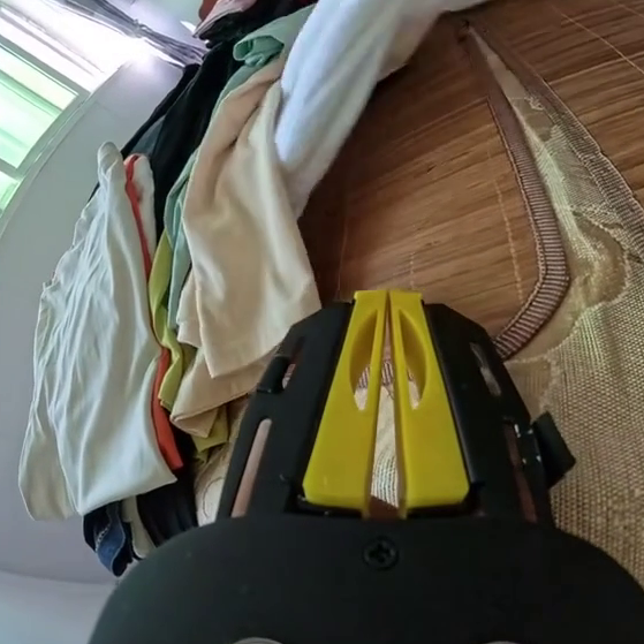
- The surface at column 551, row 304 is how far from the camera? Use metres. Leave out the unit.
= 0.134
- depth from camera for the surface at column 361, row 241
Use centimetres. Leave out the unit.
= 25.6
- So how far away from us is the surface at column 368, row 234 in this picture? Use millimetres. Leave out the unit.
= 254
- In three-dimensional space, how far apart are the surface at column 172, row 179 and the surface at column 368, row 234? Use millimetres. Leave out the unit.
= 302
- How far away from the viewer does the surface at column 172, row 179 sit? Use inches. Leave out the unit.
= 15.5
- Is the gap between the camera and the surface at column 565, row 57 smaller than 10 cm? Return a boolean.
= False
